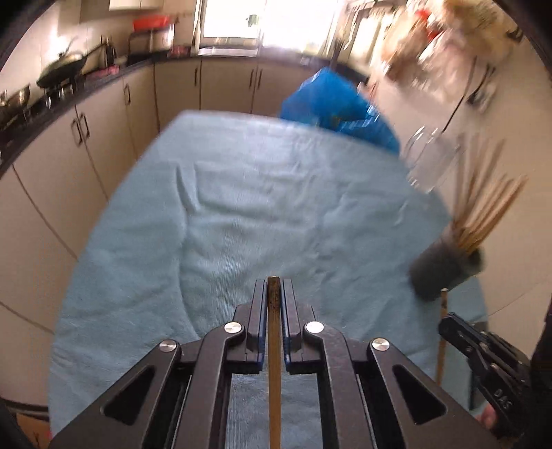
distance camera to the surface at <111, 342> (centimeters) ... 14.6
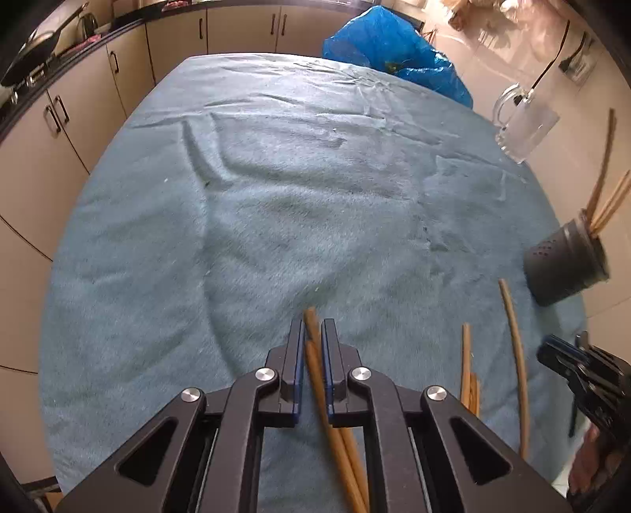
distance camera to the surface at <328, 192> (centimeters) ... 17.9
